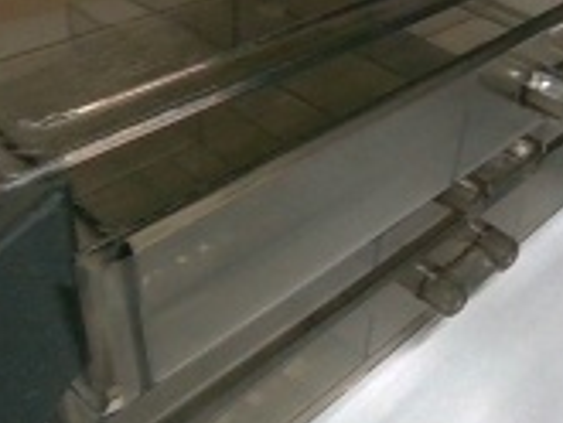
Please identify which of the spot at column 1, row 233 and the spot at column 407, row 22 is nearest the camera.
Answer:
the spot at column 1, row 233
Please identify which of the spot at column 220, row 322 and the spot at column 510, row 349 is nearest the camera.
Answer:
the spot at column 220, row 322
Depth estimate for the spot at column 438, row 35, please. I need it in m.
Answer:
approx. 0.133 metres
